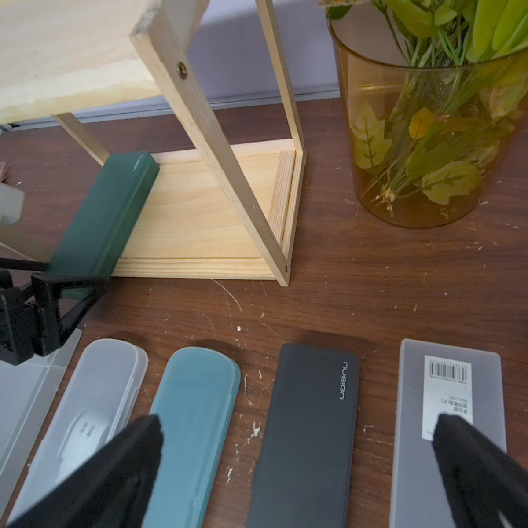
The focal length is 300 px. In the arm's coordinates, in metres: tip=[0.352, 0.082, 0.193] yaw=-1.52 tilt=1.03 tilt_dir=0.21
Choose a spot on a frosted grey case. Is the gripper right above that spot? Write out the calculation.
Frosted grey case: at (420, 501)
Where the gripper would land: (334, 449)
Offset right in the image ≈ 0.055 m
Offset up in the image ≈ -0.029 m
Image right, in the arm's axes = (cos(yaw), sin(yaw)) = (cos(-1.52), sin(-1.52)) = (0.051, -0.999)
Image up, in the arm's axes = (-sin(yaw), cos(yaw)) = (0.999, 0.051)
Move = offset right · image right + offset up · image up = 0.055 · (0.051, -0.999) + (-0.029) · (0.999, 0.051) = (-0.026, -0.056) m
Goal = tip + move = (0.352, 0.082) + (-0.026, -0.056) = (0.326, 0.026) m
Length of the move = √((-0.026)² + (-0.056)²) = 0.062 m
Lined up (within 0.02 m)? 0.062 ≥ 0.02, so no
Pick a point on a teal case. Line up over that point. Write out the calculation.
Teal case: at (200, 382)
Where the gripper would land: (334, 449)
Offset right in the image ≈ -0.125 m
Offset up in the image ≈ 0.050 m
Image right, in the arm's axes = (cos(yaw), sin(yaw)) = (cos(-1.52), sin(-1.52)) = (0.051, -0.999)
Image up, in the arm's axes = (-sin(yaw), cos(yaw)) = (0.999, 0.051)
Move = offset right · image right + offset up · image up = -0.125 · (0.051, -0.999) + 0.050 · (0.999, 0.051) = (0.044, 0.127) m
Goal = tip + move = (0.352, 0.082) + (0.044, 0.127) = (0.396, 0.209) m
Length of the move = √(0.044² + 0.127²) = 0.134 m
Lined up before the move (within 0.02 m)? 0.134 ≥ 0.02, so no
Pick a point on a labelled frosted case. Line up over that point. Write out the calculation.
Labelled frosted case: at (100, 394)
Where the gripper would land: (334, 449)
Offset right in the image ≈ -0.237 m
Offset up in the image ≈ 0.043 m
Image right, in the arm's axes = (cos(yaw), sin(yaw)) = (cos(-1.52), sin(-1.52)) = (0.051, -0.999)
Image up, in the arm's axes = (-sin(yaw), cos(yaw)) = (0.999, 0.051)
Move = offset right · image right + offset up · image up = -0.237 · (0.051, -0.999) + 0.043 · (0.999, 0.051) = (0.031, 0.239) m
Goal = tip + move = (0.352, 0.082) + (0.031, 0.239) = (0.383, 0.321) m
Length of the move = √(0.031² + 0.239²) = 0.241 m
Lined up before the move (within 0.02 m)? 0.241 ≥ 0.02, so no
